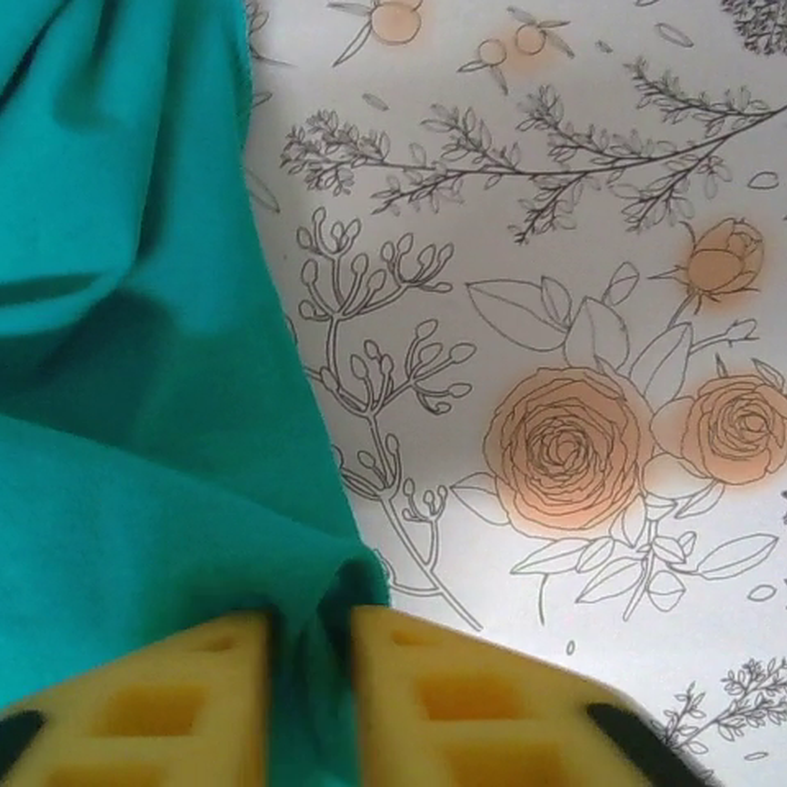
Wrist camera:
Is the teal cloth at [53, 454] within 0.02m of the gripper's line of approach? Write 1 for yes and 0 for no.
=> 0
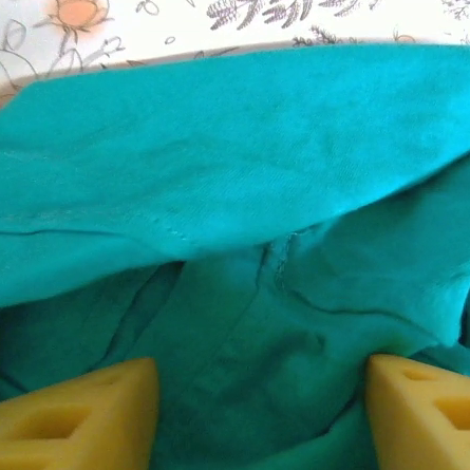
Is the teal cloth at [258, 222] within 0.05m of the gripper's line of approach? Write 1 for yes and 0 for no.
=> 1
